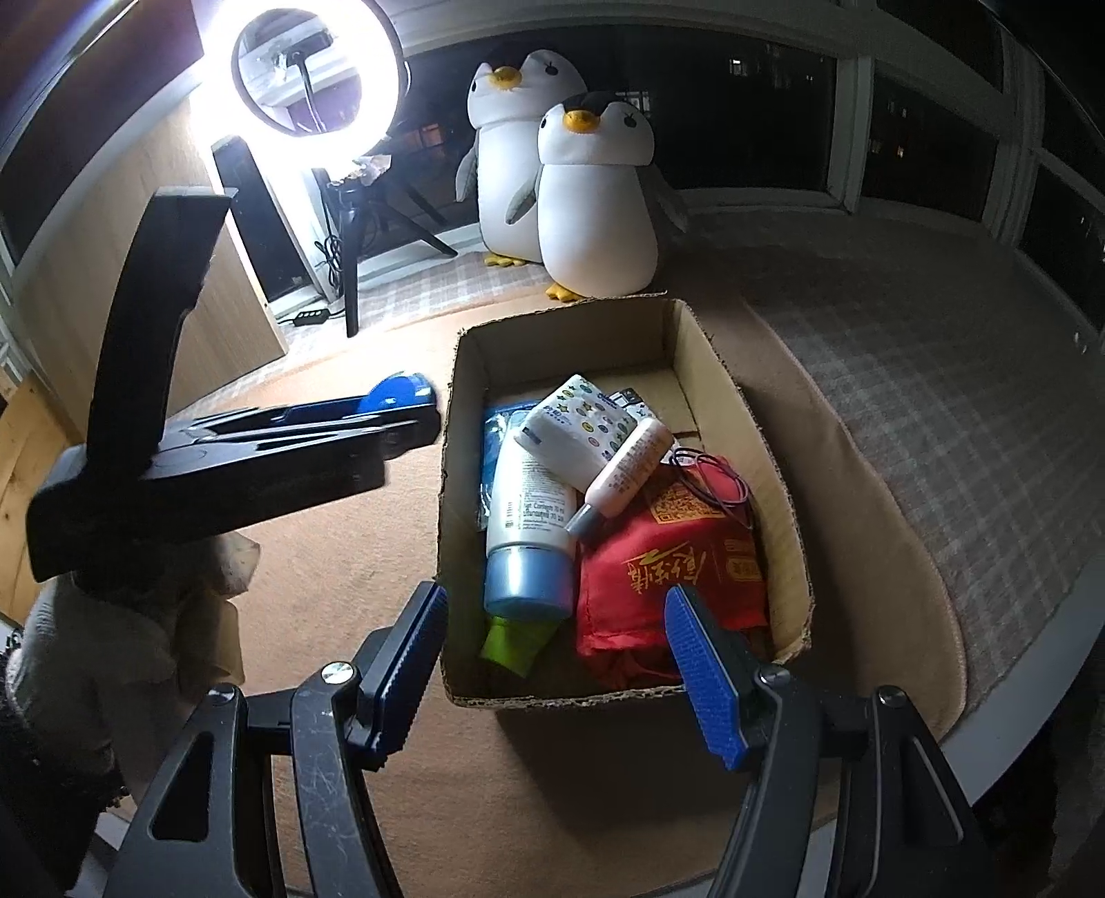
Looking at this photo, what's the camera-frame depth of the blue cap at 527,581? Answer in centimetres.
19.5 centimetres.
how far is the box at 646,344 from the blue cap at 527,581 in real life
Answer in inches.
8.7 inches.
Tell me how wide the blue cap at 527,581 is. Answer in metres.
0.044 metres.
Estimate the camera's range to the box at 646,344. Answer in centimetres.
32.6 centimetres.
